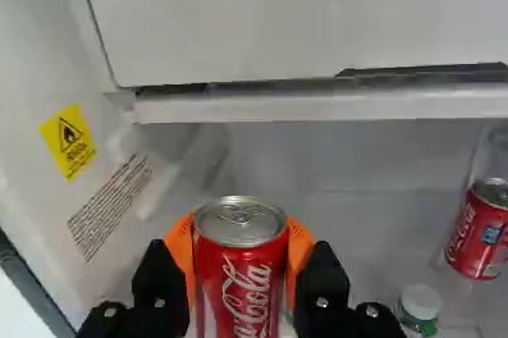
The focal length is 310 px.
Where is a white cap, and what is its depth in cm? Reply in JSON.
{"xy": [420, 298], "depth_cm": 34.8}
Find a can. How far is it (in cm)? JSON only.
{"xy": [245, 298], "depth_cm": 16.7}
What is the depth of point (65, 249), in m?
0.160
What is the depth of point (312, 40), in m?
0.148
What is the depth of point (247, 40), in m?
0.153
